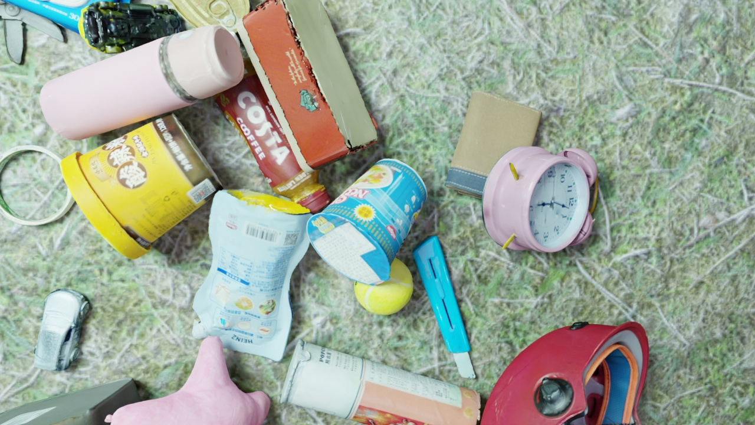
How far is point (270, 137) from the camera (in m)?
0.550
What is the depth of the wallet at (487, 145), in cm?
61.6
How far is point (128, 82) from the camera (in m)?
0.500
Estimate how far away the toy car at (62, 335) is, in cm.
58.7
